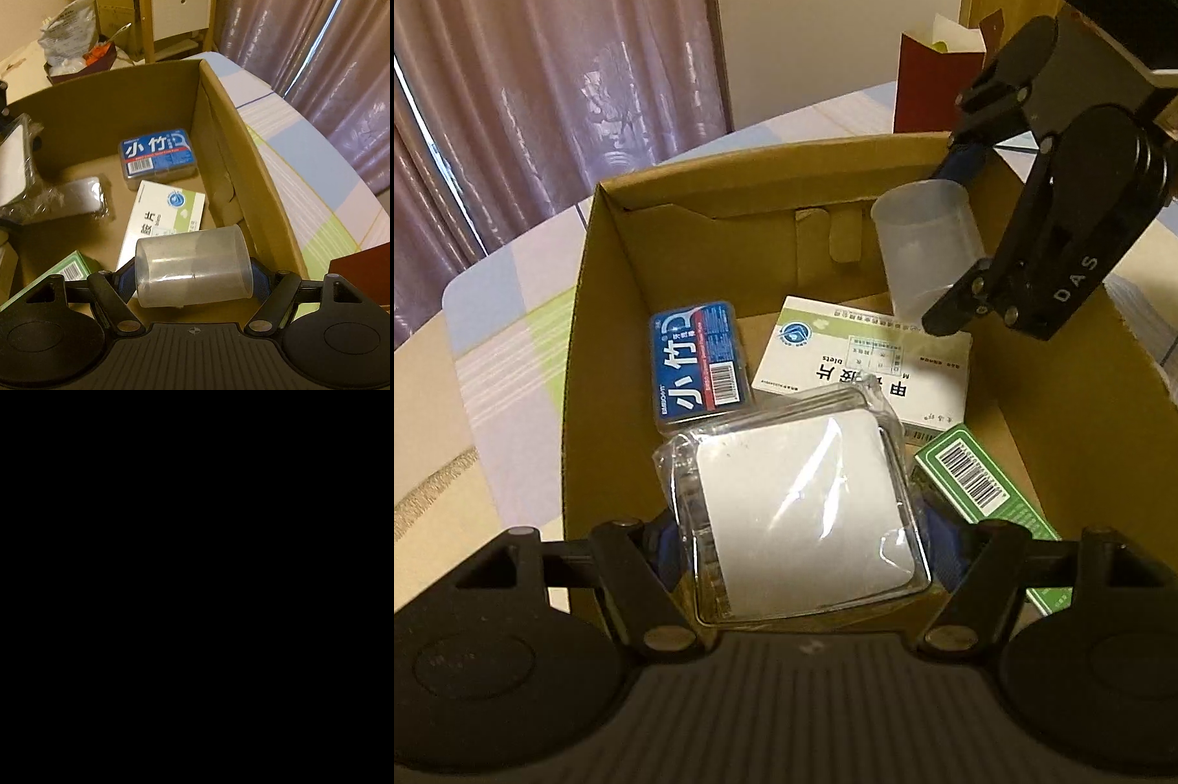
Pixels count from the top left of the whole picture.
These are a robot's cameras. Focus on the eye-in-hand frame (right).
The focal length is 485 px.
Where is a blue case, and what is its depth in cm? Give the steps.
Location: (700, 365)
Opposite edges: (653, 374), (741, 356)
Span in pixels = sqrt((741 - 653)^2 + (374 - 356)^2) = 90 px
Actual span ≈ 5.1 cm
Depth = focal length * actual span / span in pixels = 485 * 5.1 / 90 = 27.5 cm
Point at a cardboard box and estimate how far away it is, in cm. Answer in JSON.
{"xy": [1147, 384], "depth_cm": 15.3}
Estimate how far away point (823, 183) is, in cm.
24.0
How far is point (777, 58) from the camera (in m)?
0.96
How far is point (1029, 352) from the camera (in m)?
0.24
